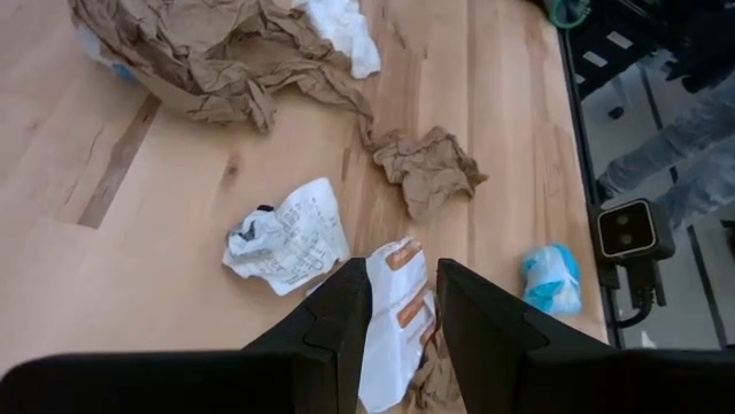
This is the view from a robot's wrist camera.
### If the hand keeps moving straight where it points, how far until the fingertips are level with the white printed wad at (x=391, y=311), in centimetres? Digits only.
8.4

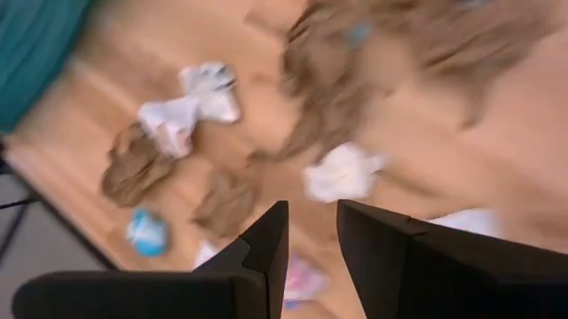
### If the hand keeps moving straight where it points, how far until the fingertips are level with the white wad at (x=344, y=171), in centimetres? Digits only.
17.3

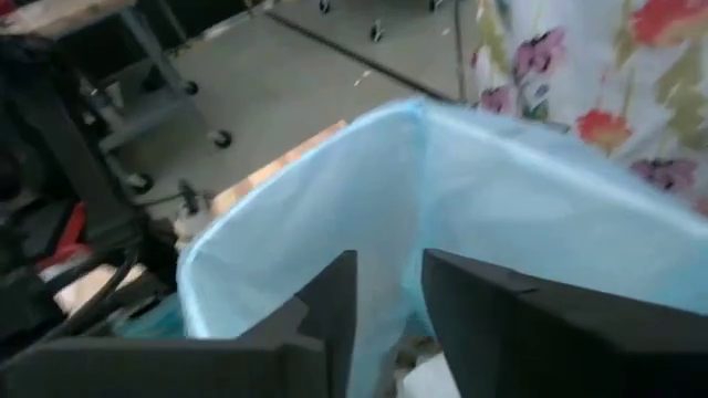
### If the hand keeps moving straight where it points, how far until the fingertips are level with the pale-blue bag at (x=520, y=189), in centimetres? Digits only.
8.1

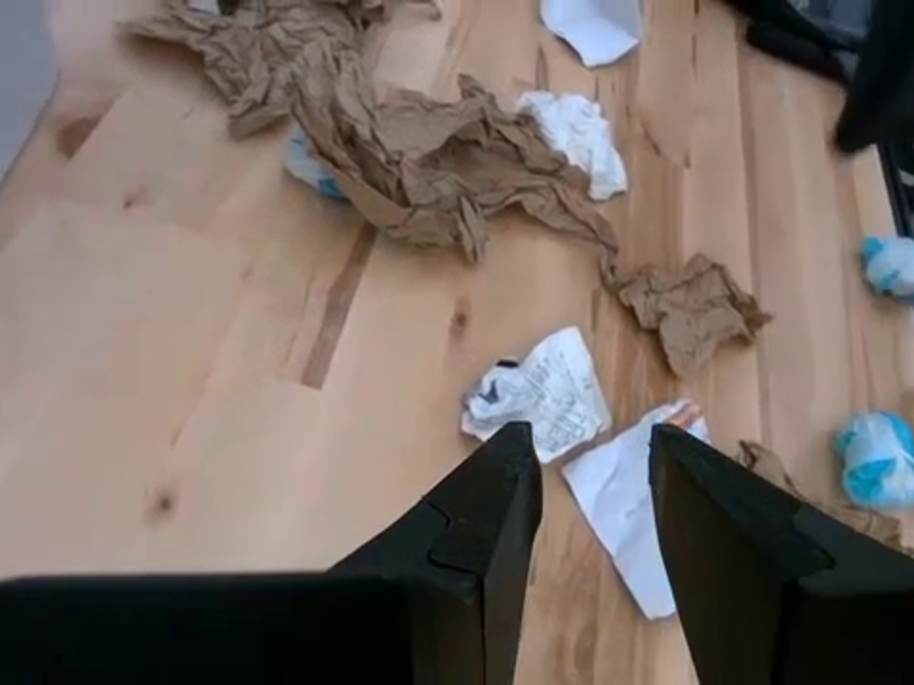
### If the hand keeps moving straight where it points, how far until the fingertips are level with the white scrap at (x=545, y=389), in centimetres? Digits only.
16.4

